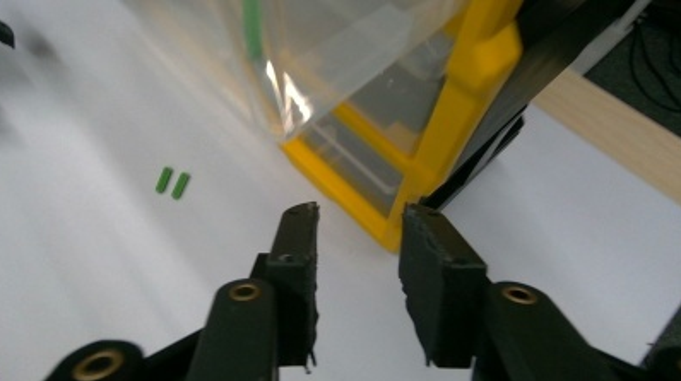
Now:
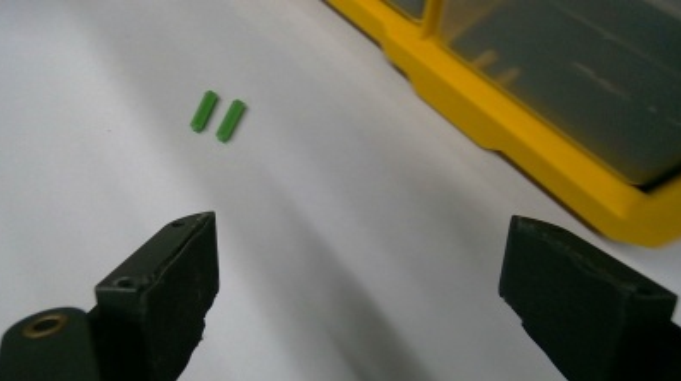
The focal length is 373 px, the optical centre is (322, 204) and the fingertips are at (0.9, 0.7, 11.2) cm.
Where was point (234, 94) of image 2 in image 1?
[182, 167]
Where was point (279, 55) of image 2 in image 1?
[210, 140]
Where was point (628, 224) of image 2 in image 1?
[384, 241]
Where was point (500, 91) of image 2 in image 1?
[329, 170]
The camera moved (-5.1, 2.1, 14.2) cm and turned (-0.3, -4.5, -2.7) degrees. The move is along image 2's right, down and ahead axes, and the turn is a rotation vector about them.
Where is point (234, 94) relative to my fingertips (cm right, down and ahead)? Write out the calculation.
Same point in image 1: (182, 167)
Lens distortion: small
Without the rotation = (182, 167) rotated by (0.3, 4.5, 2.7) degrees = (216, 160)
Disparity in y = 160 - 94 = 66 px
Pixels from centre = 160 - 204 = -44 px
Depth = (focal length · move down - pixels from centre · move ahead) / disparity = (373 · 2.1 - (-44) · 14.2) / 66 = (783.3 - (-624.8)) / 66 = 1408.1 / 66 = 21.3 cm
Right of the camera = (x - centre x) · depth / focal length = (234 - 322) · 21.3 / 373 = -5.0 cm
Down from the camera = (y - centre y) · depth / focal length = (94 - 204) · 21.3 / 373 = -6.3 cm
Offset = (right, down, depth) - fingertips = (-5.0, -6.3, 21.3) - (0.9, 0.7, 11.2) = (-5.9, -7.0, 10.1) cm
Would the fingertips close on that exact spot? no
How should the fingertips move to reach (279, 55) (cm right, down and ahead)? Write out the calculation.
Same point in image 1: (210, 140)
Lens distortion: small
Without the rotation = (210, 140) rotated by (0.3, 4.5, 2.7) degrees = (244, 135)
Disparity in y = 135 - 55 = 80 px
Pixels from centre = 135 - 204 = -69 px
Depth = (focal length · move down - pixels from centre · move ahead) / disparity = (373 · 2.1 - (-69) · 14.2) / 80 = (783.3 - (-979.8)) / 80 = 1763.1 / 80 = 22.0 cm
Right of the camera = (x - centre x) · depth / focal length = (279 - 322) · 22.0 / 373 = -2.5 cm
Down from the camera = (y - centre y) · depth / focal length = (55 - 204) · 22.0 / 373 = -8.8 cm
Offset = (right, down, depth) - fingertips = (-2.5, -8.8, 22.0) - (0.9, 0.7, 11.2) = (-3.4, -9.5, 10.8) cm
Would the fingertips close on that exact spot? no
